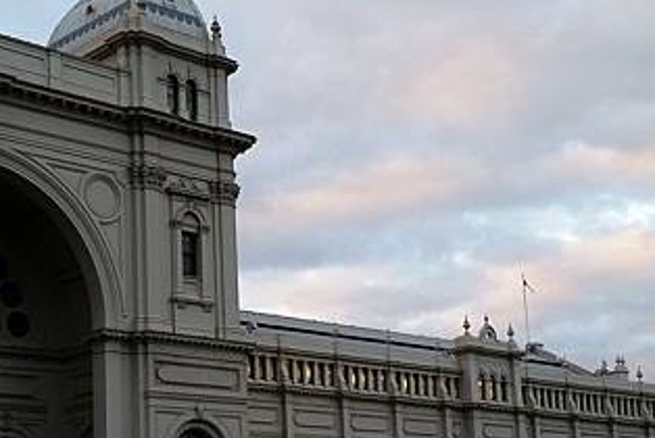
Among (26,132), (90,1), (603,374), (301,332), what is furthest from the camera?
(603,374)

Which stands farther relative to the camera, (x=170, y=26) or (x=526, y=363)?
(x=526, y=363)

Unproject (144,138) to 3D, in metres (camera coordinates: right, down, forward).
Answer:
(-6.49, -2.86, 47.53)

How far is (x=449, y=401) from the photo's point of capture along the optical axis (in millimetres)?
65884

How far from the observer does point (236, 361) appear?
48200 millimetres

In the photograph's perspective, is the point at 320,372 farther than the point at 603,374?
No

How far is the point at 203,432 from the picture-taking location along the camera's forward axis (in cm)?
4676

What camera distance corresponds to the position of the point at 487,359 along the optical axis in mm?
69227

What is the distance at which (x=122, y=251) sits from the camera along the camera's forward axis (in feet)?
151

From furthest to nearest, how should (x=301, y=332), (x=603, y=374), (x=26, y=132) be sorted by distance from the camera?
(x=603, y=374) → (x=301, y=332) → (x=26, y=132)

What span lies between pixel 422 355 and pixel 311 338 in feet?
26.0

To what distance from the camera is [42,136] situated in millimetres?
44768

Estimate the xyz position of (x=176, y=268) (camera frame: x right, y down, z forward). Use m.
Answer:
(-5.34, 1.73, 47.16)

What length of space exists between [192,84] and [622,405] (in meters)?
39.8

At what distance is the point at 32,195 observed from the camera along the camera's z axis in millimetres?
44442

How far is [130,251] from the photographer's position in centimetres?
4623

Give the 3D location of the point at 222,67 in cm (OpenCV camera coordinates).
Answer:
(-403, -578, 5130)

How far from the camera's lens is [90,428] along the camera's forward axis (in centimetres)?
4582

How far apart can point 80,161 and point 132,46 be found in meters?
5.36

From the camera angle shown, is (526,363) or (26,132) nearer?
(26,132)

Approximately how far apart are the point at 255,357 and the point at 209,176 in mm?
10917

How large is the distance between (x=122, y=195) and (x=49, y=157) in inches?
126

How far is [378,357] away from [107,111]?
72.8 ft
